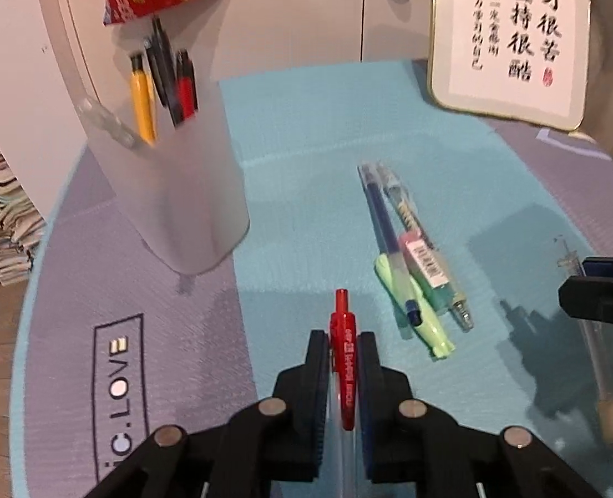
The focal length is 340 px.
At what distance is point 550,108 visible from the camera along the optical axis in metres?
0.280

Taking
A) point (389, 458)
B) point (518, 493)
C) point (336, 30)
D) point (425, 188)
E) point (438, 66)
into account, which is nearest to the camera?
point (518, 493)

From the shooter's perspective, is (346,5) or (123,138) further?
(346,5)

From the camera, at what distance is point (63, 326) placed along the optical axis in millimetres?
186

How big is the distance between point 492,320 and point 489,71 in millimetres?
264

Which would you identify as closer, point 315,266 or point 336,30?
point 315,266

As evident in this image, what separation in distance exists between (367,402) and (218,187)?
13.9 centimetres

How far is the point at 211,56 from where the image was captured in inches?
21.10

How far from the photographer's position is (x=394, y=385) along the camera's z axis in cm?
9.0

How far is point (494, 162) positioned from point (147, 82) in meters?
0.271

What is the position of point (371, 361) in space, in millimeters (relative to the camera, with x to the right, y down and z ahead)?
(20, 35, 99)

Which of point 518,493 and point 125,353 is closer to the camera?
point 518,493

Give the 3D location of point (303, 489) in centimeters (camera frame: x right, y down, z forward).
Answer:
(-0.5, 10.8, 12.6)

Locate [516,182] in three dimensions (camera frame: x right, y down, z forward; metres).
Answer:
(0.172, -0.057, 0.240)

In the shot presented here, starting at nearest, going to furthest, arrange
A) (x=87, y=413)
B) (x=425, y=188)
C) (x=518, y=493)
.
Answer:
1. (x=518, y=493)
2. (x=87, y=413)
3. (x=425, y=188)

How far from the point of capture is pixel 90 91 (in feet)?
1.693

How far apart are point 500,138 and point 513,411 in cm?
25.2

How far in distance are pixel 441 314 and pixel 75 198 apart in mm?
323

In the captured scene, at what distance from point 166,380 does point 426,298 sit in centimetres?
14.8

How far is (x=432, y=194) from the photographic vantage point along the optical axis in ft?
0.768

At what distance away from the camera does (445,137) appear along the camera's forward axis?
0.279 meters

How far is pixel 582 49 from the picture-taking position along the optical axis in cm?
23.7

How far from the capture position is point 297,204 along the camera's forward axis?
0.237 metres
